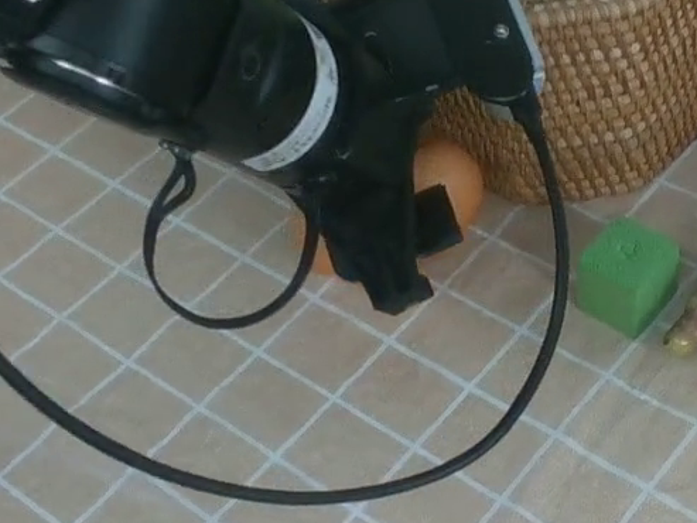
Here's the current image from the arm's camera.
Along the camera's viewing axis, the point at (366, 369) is 24 inches out.
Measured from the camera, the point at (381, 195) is 19 inches away.
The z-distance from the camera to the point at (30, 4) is 14 inches.
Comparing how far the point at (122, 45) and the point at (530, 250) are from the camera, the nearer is the point at (122, 45).
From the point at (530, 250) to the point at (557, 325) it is 4 inches.
